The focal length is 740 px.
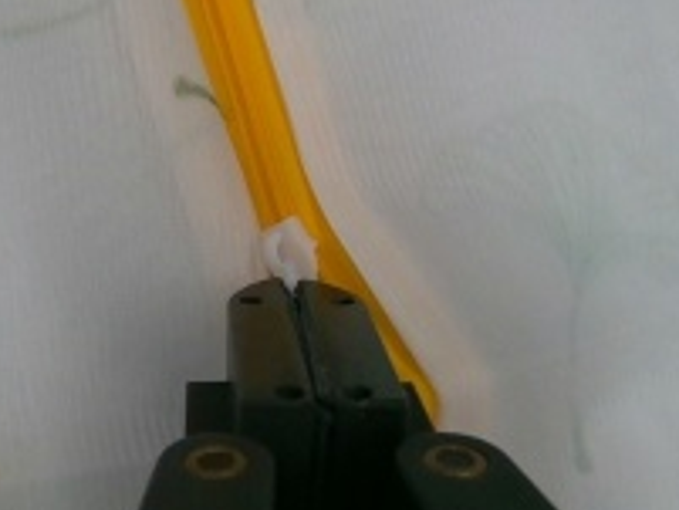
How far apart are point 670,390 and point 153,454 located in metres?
0.09

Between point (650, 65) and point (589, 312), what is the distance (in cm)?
4.8

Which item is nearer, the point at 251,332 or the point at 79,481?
the point at 251,332

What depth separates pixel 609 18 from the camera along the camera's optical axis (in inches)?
5.66

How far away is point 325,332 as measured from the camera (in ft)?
0.28

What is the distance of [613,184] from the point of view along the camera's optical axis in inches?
5.42

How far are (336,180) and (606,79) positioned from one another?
53mm

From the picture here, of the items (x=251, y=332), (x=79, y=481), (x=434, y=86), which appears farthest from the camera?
(x=434, y=86)

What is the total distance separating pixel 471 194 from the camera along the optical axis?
5.11 inches

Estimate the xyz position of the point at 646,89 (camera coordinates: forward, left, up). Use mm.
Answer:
(143, -54, 30)

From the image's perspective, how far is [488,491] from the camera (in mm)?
62

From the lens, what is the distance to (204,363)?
10.9 cm

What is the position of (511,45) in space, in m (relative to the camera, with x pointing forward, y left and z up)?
(0.137, -0.029, 0.037)

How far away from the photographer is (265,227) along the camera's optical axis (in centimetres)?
11.6

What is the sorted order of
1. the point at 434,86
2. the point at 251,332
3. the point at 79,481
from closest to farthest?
the point at 251,332 < the point at 79,481 < the point at 434,86

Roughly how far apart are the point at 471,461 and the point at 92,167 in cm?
7.6

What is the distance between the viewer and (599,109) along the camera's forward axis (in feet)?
0.46

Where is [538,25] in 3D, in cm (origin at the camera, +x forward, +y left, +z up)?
(13.9, -3.5, 4.1)

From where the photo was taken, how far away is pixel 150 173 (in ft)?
0.38

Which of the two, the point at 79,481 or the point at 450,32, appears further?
the point at 450,32

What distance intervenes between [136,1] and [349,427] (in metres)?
0.09

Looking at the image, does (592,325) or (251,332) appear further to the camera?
(592,325)

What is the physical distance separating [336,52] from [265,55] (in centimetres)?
1.2
